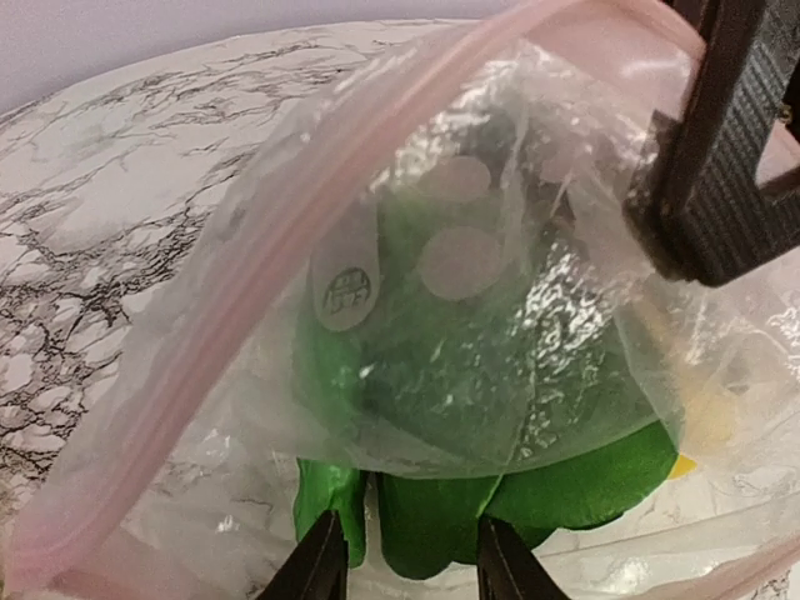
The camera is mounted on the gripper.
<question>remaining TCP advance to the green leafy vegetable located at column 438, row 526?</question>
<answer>0.6 in</answer>
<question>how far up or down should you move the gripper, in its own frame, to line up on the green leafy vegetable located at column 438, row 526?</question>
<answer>down: 0.8 in</answer>
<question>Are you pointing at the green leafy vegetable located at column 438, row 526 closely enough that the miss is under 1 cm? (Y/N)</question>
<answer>N</answer>
